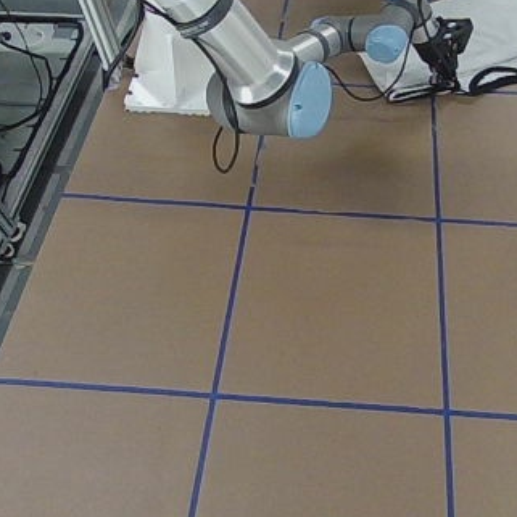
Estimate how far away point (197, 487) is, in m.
0.94
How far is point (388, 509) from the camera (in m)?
0.92
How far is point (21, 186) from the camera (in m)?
2.21
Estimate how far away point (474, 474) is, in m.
0.95
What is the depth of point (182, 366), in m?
1.05
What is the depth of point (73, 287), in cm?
114.4
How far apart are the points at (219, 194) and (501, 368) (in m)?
0.66
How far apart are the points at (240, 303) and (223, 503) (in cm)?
34.7
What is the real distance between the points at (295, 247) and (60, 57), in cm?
198.9
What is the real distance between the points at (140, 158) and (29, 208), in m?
1.19
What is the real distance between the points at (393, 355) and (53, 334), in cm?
62.1
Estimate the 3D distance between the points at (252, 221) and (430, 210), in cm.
37.6
